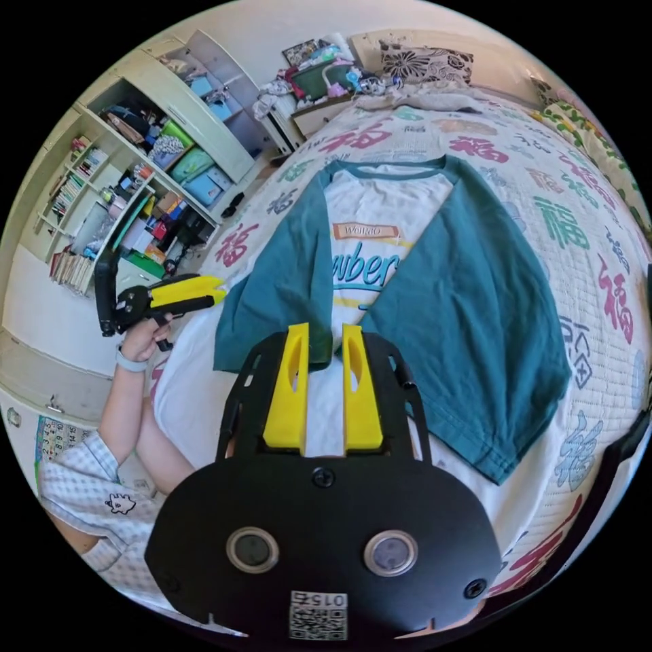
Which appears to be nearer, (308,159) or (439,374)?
(439,374)

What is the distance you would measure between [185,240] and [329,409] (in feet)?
7.117

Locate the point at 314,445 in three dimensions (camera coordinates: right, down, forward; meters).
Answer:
(-0.012, 0.100, 0.151)

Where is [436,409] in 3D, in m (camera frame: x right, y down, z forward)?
(0.085, 0.061, 0.127)

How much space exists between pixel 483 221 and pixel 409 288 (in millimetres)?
126

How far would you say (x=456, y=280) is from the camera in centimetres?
14.7

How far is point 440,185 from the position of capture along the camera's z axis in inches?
7.38

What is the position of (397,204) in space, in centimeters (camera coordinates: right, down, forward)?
(8.9, -16.0, 20.2)

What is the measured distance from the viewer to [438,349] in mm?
140

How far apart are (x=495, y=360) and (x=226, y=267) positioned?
0.408m

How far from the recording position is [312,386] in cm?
17.8

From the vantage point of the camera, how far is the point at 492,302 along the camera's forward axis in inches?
4.99

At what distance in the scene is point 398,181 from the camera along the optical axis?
21.4 cm

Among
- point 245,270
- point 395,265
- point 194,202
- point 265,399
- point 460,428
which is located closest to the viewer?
point 265,399

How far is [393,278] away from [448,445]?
6.01 inches

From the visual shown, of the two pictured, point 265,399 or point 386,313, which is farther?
point 386,313

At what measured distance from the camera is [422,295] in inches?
6.20

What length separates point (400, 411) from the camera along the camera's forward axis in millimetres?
67

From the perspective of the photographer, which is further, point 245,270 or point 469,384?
point 245,270

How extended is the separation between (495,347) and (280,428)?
0.163 m

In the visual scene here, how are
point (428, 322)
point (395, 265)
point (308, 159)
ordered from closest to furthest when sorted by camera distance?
point (428, 322), point (395, 265), point (308, 159)

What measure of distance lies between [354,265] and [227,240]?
1.057 ft

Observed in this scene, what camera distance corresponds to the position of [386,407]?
6.9cm
